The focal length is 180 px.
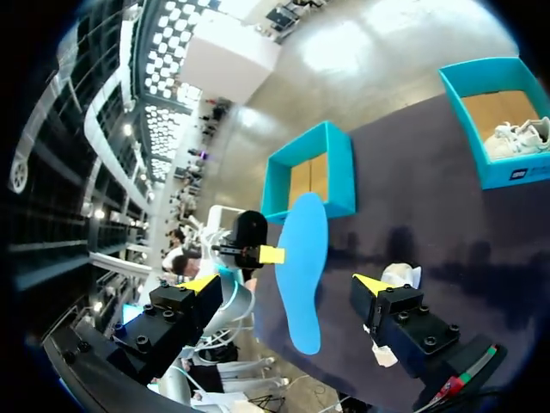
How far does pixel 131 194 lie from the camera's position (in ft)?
18.069

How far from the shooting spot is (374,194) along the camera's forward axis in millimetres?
512

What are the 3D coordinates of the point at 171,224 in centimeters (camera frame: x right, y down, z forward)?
(-481.4, 52.5, 642.6)

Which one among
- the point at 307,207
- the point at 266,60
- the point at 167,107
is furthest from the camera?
the point at 167,107

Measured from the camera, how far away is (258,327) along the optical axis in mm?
848

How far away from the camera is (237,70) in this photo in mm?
4182

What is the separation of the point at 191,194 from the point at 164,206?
1316 millimetres

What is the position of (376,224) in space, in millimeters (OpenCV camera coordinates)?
(263, 37, 486)

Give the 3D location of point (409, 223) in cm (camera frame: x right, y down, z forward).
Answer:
(32.6, 3.1, 40.3)

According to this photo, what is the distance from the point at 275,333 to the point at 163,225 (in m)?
7.545

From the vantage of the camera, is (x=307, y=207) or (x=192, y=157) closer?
(x=307, y=207)

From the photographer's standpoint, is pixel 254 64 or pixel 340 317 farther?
pixel 254 64

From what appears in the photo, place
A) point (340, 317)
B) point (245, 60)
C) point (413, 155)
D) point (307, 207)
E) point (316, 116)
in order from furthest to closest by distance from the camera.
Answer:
point (245, 60) > point (316, 116) > point (340, 317) > point (413, 155) > point (307, 207)

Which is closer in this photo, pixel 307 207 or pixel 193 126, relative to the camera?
pixel 307 207

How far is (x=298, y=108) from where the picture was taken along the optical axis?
2.609 m

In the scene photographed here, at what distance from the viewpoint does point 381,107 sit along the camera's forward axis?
4.533 ft

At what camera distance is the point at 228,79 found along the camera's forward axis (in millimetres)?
4535

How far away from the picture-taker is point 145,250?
566.6cm

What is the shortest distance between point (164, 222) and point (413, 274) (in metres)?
8.081

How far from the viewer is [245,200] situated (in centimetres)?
341.5

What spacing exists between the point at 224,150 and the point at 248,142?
207.5cm

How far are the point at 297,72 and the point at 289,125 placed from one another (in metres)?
1.557

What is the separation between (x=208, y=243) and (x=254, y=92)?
20.787 ft
